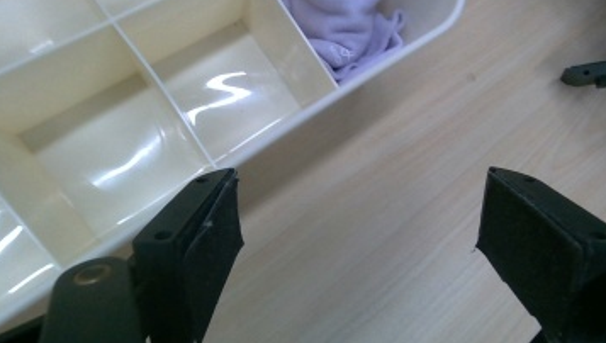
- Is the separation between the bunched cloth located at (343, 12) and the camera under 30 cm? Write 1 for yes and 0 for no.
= 1
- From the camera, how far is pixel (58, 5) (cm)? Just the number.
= 17.1
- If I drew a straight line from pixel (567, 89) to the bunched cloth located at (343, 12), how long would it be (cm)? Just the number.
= 18.5
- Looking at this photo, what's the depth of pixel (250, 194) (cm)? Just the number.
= 18.5
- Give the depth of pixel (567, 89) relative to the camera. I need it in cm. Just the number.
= 24.2
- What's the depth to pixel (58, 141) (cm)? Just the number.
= 16.6
